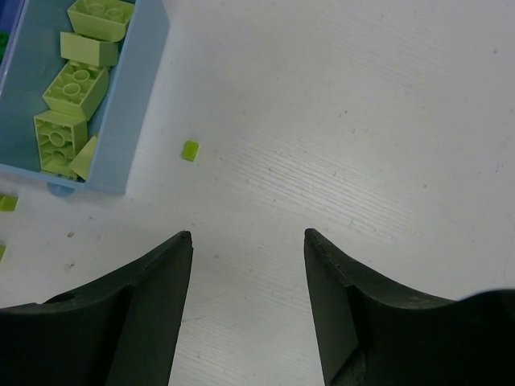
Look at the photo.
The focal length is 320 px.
Q1. Fingertips to the light blue bin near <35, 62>, what's the distance? Report lengths in m.
A1. 0.216 metres.

Q2. Give me the depth of the small lime brick near <190, 152>. Report lengths in m.
A2. 0.281 metres.

Q3. left or right of the gripper, the small lime brick near <190, 152>?
A3. Left.

